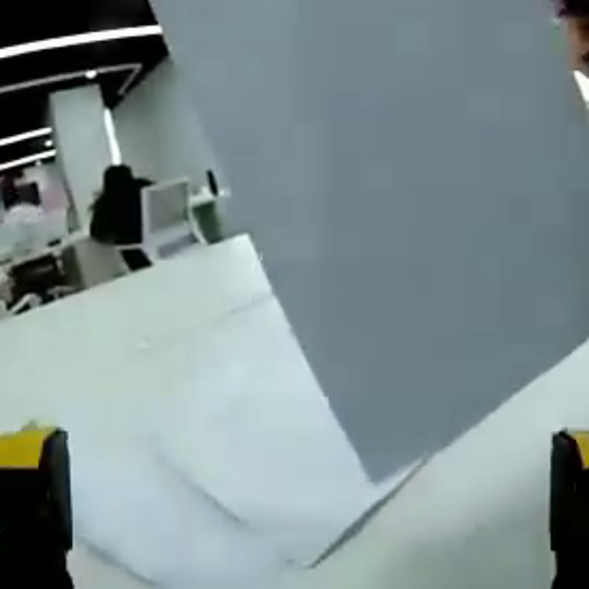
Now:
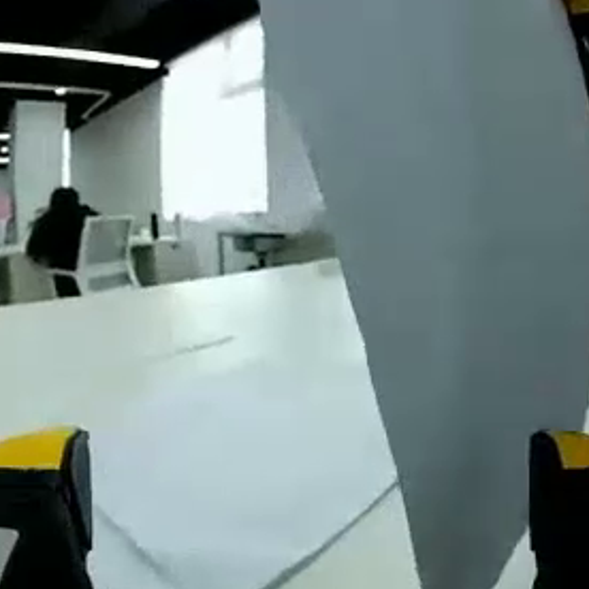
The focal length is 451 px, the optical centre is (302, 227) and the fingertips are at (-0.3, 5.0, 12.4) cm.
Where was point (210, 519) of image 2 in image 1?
[286, 470]
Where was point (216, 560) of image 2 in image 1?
[296, 509]
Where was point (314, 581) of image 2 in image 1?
[393, 520]
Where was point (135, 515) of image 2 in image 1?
[210, 477]
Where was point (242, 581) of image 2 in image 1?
[320, 532]
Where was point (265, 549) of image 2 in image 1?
[335, 495]
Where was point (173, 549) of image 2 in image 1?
[255, 502]
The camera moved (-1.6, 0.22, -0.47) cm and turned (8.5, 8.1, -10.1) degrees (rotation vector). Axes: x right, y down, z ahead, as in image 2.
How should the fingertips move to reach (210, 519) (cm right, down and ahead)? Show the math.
In image 1: (286, 470)
Lens distortion: too large to triangulate
Depth by eye ≈ 25.4 cm
Right of the camera ≈ -6.3 cm
Down from the camera ≈ 19.8 cm
From the fingertips = (right, down, depth) − fingertips = (-6.3, 19.8, 25.4) − (-0.3, 5.0, 12.4) = (-6.0, 14.8, 13.0) cm
Between the fingers? no
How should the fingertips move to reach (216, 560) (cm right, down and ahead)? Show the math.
In image 1: (296, 509)
Lens distortion: too large to triangulate
Depth by eye ≈ 21.2 cm
Right of the camera ≈ -5.2 cm
Down from the camera ≈ 19.9 cm
From the fingertips = (right, down, depth) − fingertips = (-5.2, 19.9, 21.2) − (-0.3, 5.0, 12.4) = (-4.9, 14.9, 8.8) cm
Between the fingers? no
